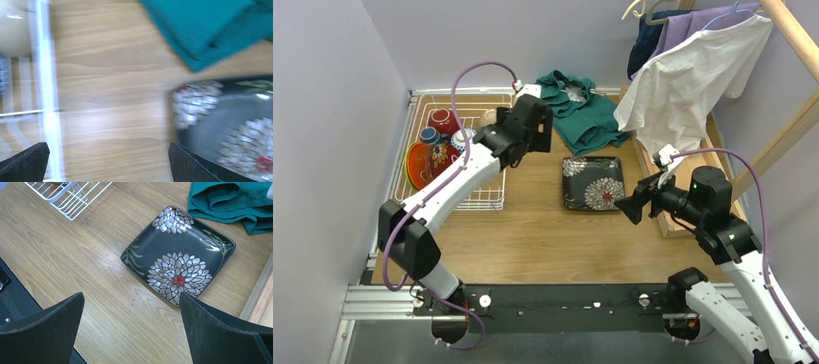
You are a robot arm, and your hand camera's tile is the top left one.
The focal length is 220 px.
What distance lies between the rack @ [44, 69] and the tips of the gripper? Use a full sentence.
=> The gap between the jaw tips and the rack @ [44, 69] is about 265 mm.
